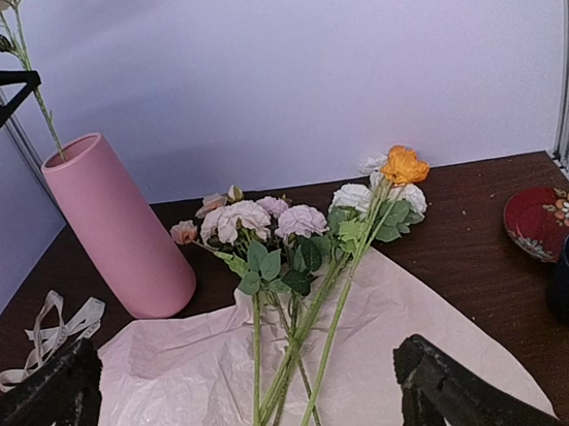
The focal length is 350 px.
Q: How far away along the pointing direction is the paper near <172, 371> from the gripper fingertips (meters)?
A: Roughly 0.173 m
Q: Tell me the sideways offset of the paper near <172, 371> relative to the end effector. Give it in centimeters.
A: Left 8.4 cm
